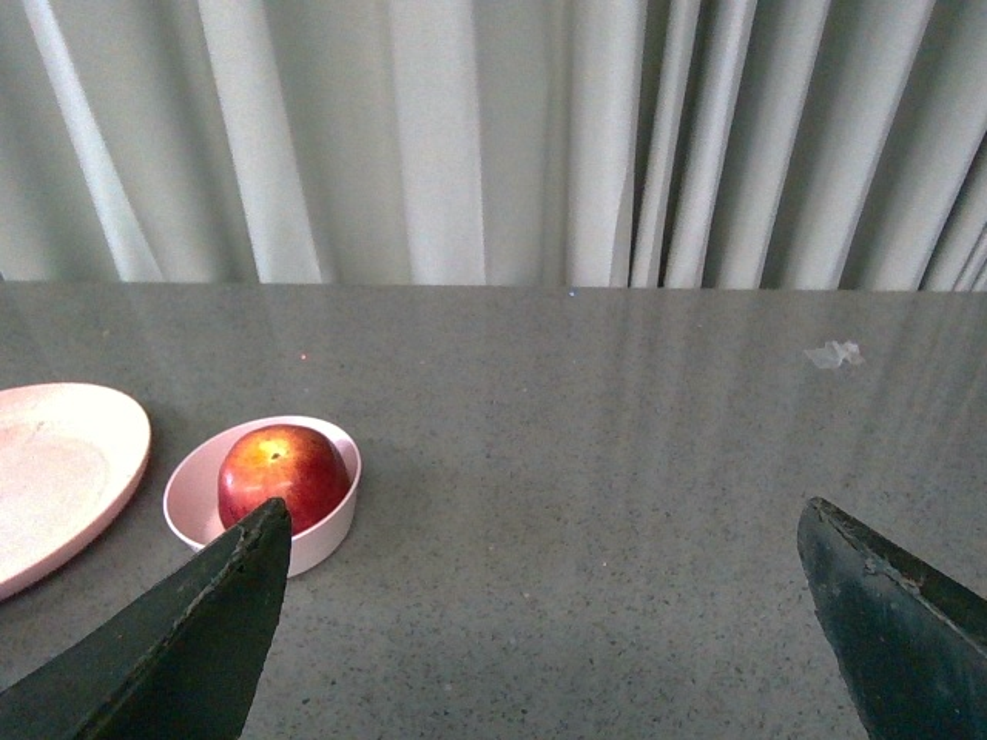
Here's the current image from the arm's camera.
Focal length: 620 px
Input: By how much should the gripper move forward to bring its tips level with the bowl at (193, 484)?
Options: 14.2 cm | 23.6 cm | 39.1 cm
Output: 23.6 cm
Input: Determine the left-right offset of the bowl from the fingertips.
Options: right by 20.6 cm | left by 20.6 cm
Output: left by 20.6 cm
Input: Left or right of the claw is the apple?
Options: right | left
Output: left
Input: How far is the apple beyond where the jaws currently end, along the gripper axis?
Options: 12.9 cm | 34.8 cm | 21.2 cm | 57.1 cm
Output: 21.2 cm
